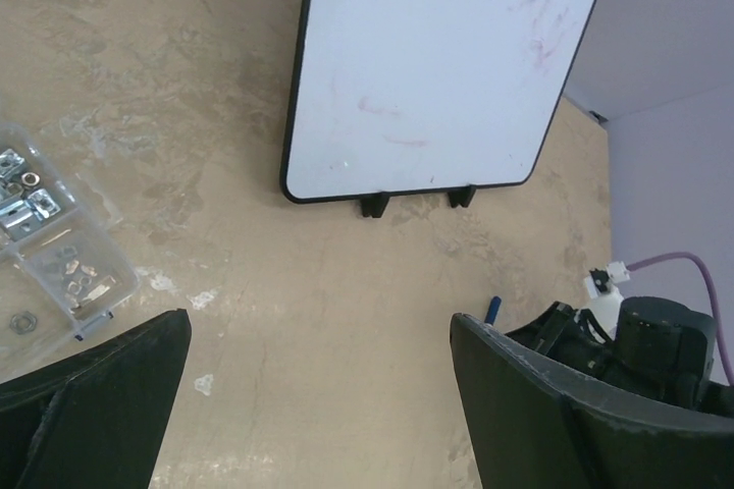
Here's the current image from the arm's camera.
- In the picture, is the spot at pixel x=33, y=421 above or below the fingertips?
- below
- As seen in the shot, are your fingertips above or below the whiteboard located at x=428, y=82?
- below
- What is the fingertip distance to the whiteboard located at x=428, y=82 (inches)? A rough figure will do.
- 14in
